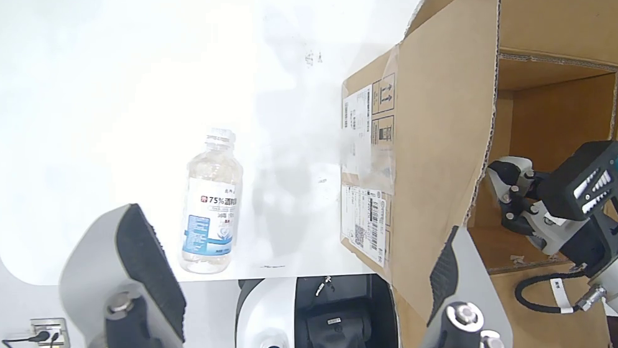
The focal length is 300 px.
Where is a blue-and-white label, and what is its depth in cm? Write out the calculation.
Location: (211, 204)
Endpoints: (205, 255), (214, 181)
Span in the image = √((214 - 205)² + (255 - 181)²) = 75 px
Actual span ≈ 8.9 cm
Depth = focal length × actual span / span in the image = 300 × 8.9 / 75 = 35.6 cm
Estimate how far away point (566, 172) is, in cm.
24.4
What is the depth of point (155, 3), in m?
0.348
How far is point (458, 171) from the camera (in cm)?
18.9
